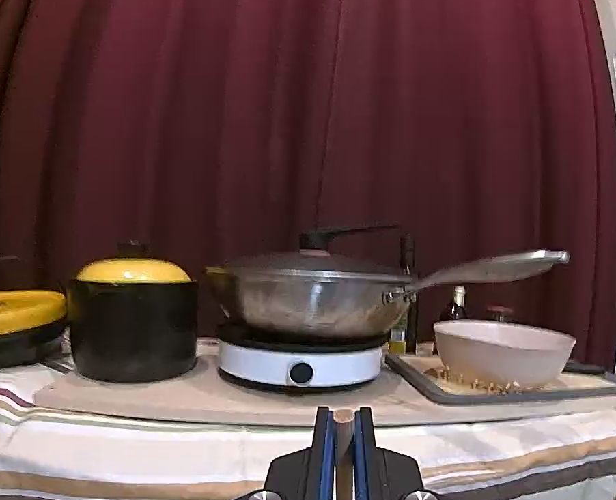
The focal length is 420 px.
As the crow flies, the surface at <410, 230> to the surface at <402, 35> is 48.7 cm.
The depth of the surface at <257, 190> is 93.6 cm.
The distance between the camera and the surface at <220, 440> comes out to 43.1 cm.
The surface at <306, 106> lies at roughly 93.6 cm from the camera.
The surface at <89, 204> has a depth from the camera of 85.8 cm.
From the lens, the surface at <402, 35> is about 91.7 cm away.
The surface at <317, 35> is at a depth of 91.3 cm.
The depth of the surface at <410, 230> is 94.9 cm.
